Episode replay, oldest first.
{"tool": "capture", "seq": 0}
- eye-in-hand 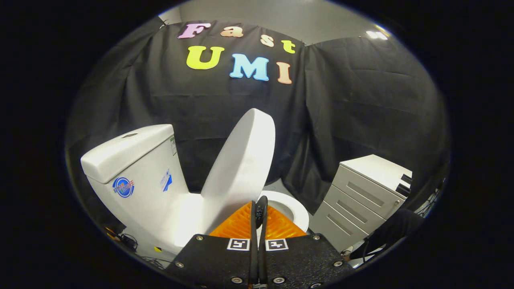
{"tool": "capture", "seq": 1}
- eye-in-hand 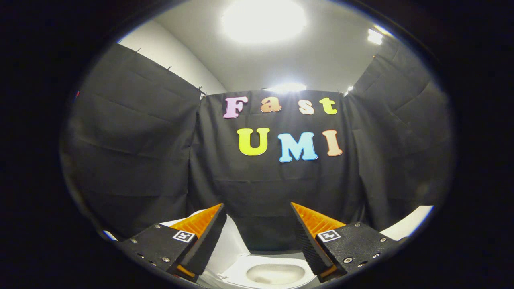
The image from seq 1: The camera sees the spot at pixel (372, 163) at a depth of 79.2 centimetres.
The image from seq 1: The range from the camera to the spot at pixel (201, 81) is 209.4 centimetres.
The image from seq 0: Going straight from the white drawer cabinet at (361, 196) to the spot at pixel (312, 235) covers 43.6 centimetres.
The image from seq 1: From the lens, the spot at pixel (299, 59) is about 190.4 centimetres away.
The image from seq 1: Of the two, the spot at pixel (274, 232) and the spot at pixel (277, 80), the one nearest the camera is the spot at pixel (274, 232).
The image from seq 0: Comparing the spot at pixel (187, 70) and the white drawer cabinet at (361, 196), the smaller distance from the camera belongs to the white drawer cabinet at (361, 196).
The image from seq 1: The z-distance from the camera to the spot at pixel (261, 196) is 102.5 centimetres.
